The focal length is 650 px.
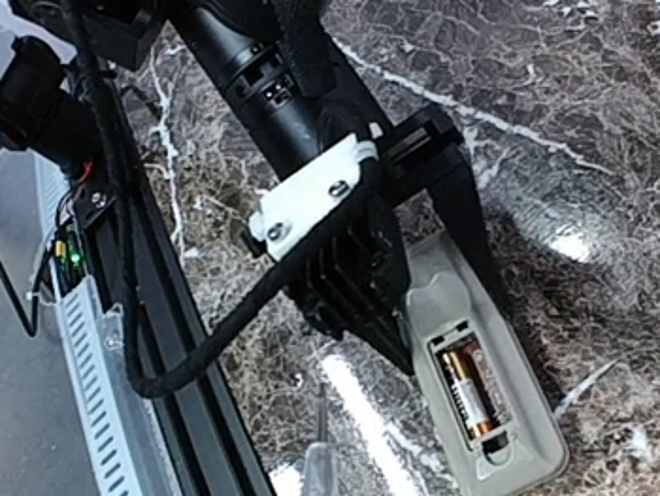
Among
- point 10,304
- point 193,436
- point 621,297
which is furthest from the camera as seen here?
point 10,304

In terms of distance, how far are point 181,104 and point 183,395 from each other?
26.2 centimetres

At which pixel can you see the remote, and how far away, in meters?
(493, 389), 0.269 meters

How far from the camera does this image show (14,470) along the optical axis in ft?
1.52

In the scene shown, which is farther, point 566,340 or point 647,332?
point 566,340

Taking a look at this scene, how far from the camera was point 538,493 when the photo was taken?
26.0cm

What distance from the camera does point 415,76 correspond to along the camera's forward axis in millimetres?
404

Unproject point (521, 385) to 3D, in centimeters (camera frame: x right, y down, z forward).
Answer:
(8.2, 5.8, 26.5)

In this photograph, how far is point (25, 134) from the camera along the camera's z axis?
50.6 cm

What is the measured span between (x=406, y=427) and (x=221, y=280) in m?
0.17

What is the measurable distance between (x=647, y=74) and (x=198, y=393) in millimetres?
323

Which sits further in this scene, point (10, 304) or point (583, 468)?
point (10, 304)

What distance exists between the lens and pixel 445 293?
300 millimetres

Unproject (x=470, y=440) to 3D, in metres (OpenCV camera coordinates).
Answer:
(0.060, 0.081, 0.263)

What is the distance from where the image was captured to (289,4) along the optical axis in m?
0.21

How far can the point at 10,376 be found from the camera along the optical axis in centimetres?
52.0

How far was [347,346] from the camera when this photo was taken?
34.6cm

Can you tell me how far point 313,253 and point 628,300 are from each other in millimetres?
163
